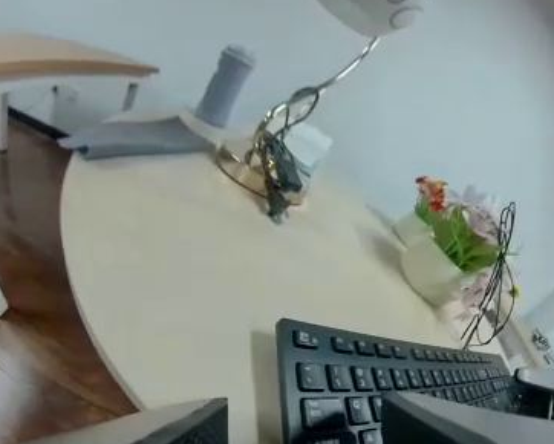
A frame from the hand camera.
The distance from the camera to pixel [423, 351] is 11.7 centimeters.
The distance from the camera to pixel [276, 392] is 11.2 centimeters.
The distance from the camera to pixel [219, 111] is 51.4 centimeters.
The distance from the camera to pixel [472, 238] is 26.9 centimeters.
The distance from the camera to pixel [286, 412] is 7.7 centimeters.
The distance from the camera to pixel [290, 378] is 8.7 centimeters.
